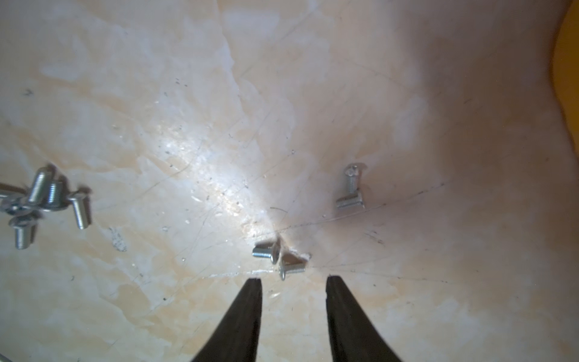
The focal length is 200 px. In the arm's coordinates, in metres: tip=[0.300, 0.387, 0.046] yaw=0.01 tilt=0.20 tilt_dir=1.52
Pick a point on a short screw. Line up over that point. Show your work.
Short screw: at (350, 200)
Where the gripper would land: (291, 245)
Error right in the image ≈ 0.036 m
Error up in the image ≈ 0.030 m
Image right, in the arm's axes = (cos(yaw), sin(yaw)) = (cos(0.01), sin(0.01)) = (1.000, 0.010)
Image up, in the arm's axes = (-sin(yaw), cos(yaw)) = (-0.010, 1.000)
Move = error right × image right + error up × image up = 0.036 × (1.000, 0.010) + 0.030 × (-0.010, 1.000) = (0.036, 0.030) m
Goal = tip + move = (0.300, 0.387) + (0.036, 0.030) = (0.336, 0.417) m
Distance to move = √(0.036² + 0.030²) = 0.047 m
Lined up before the move (within 0.02 m)? 0.047 ≥ 0.02, so no
